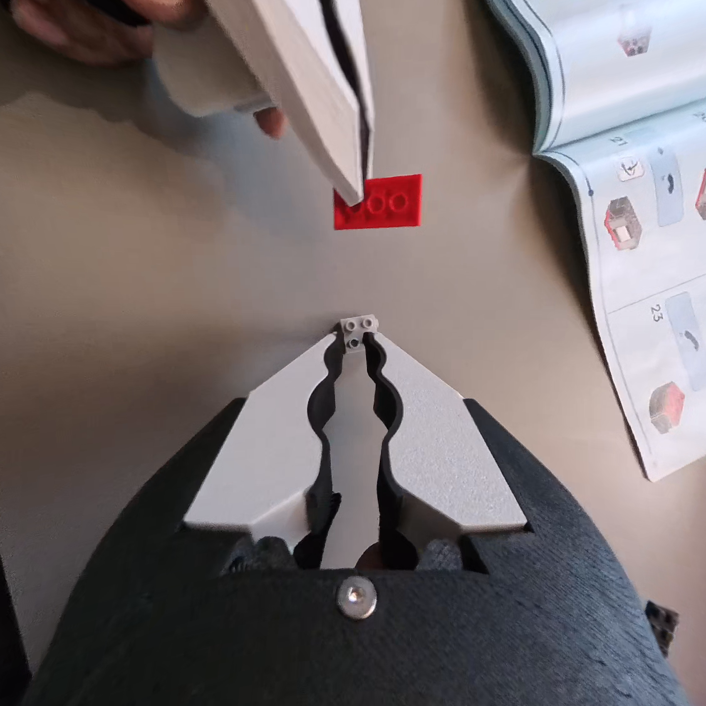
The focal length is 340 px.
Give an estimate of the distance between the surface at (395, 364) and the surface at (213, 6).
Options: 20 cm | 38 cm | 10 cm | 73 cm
10 cm
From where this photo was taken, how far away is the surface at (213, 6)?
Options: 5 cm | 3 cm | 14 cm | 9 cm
9 cm
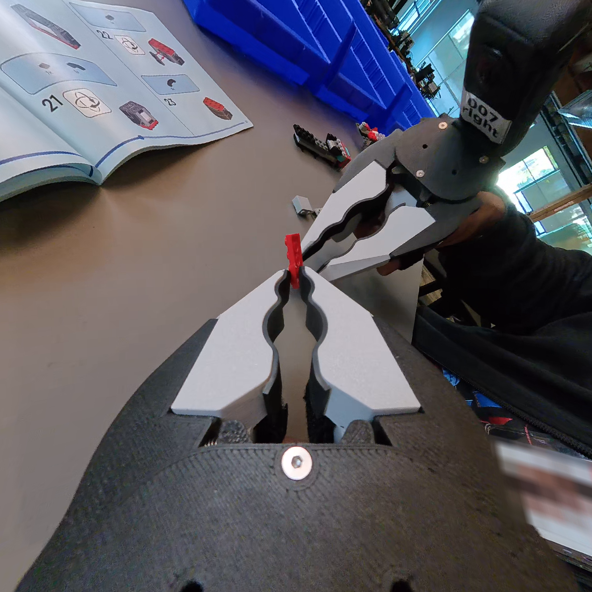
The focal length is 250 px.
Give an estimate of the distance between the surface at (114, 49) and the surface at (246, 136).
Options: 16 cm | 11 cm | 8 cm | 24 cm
11 cm
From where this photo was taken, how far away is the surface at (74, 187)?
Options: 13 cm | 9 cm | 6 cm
13 cm
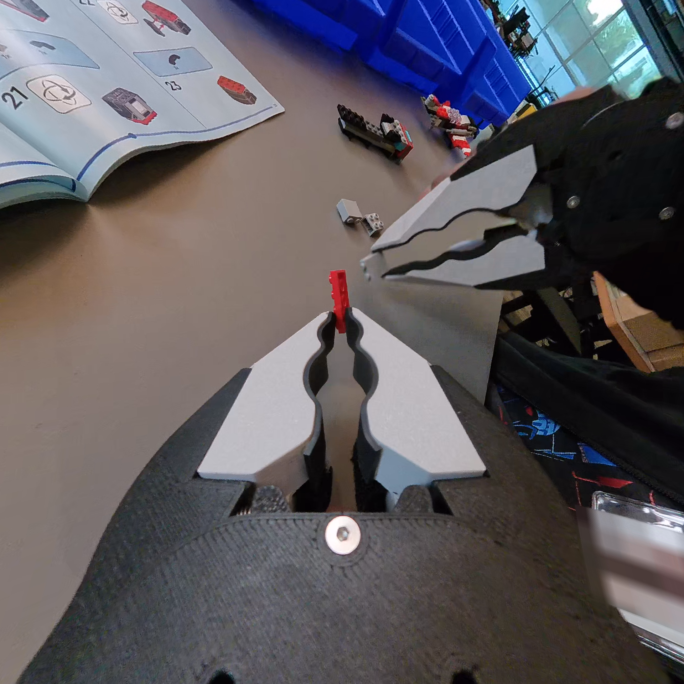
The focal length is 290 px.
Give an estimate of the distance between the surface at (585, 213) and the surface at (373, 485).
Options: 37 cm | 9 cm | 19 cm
19 cm
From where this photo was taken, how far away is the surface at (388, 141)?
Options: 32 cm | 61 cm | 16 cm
32 cm
